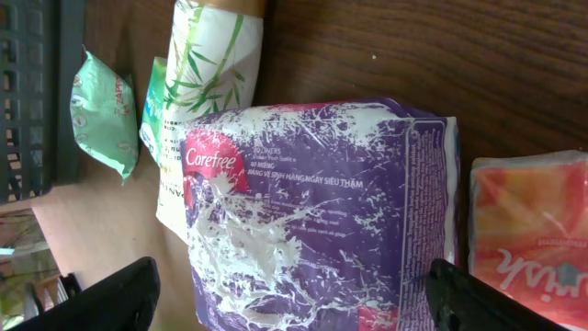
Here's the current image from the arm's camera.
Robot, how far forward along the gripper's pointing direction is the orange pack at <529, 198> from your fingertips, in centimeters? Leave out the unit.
0.7

